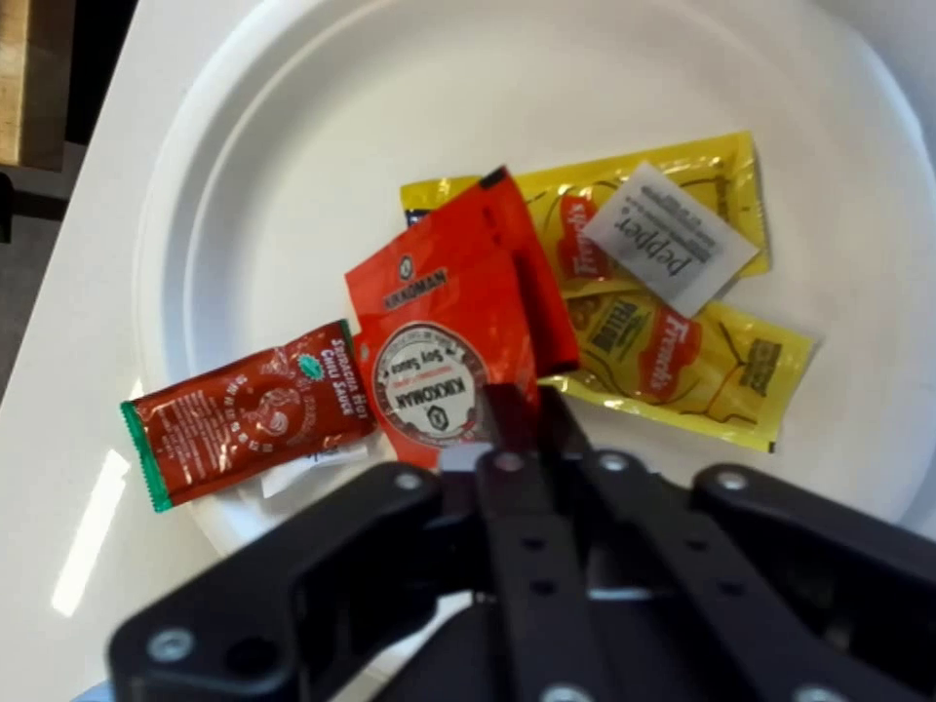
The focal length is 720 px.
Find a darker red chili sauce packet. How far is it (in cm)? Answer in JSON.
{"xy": [275, 408], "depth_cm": 22.4}
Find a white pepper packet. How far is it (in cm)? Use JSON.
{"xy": [656, 230], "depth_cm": 19.2}
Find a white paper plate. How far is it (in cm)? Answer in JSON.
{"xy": [357, 98], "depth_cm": 21.7}
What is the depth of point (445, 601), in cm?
22.0
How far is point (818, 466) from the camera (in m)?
0.18
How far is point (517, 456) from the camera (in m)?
0.13
